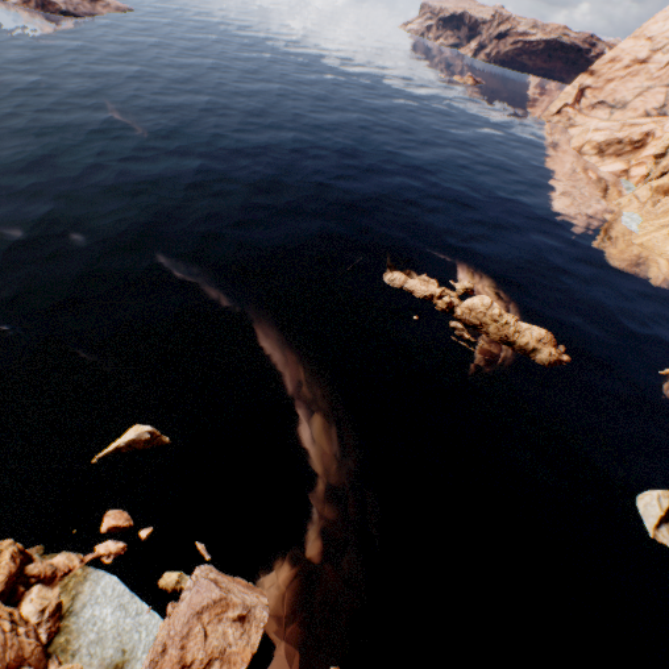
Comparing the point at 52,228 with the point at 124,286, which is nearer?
the point at 124,286

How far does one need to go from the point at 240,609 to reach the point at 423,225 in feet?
147

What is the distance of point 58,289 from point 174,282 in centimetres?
918

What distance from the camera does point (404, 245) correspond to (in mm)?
48288

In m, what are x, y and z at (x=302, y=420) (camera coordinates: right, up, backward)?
(-2.32, -5.80, -29.29)

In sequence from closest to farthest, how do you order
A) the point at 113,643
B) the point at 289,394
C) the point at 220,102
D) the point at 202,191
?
the point at 113,643, the point at 289,394, the point at 202,191, the point at 220,102

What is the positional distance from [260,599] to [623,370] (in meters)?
36.2

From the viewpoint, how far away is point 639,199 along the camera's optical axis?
67103 mm

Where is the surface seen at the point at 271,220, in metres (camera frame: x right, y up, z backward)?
(-7.27, 13.12, -46.91)

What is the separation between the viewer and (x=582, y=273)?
2022 inches

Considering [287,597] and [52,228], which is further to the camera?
[52,228]

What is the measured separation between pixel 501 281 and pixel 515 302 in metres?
3.45

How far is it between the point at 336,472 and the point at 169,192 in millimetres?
37450

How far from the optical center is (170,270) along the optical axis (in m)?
37.4

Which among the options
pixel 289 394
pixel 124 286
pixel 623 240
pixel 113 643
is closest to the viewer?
pixel 113 643

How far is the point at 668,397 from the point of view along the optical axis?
3855 centimetres

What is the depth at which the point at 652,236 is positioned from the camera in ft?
195

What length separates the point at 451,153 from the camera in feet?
242

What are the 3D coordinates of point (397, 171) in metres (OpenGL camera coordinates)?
(9.37, 25.02, -63.52)

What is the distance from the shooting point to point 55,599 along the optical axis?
19218mm

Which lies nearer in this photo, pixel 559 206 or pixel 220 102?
pixel 559 206

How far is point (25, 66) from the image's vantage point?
68453mm

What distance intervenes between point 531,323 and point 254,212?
31.5 metres
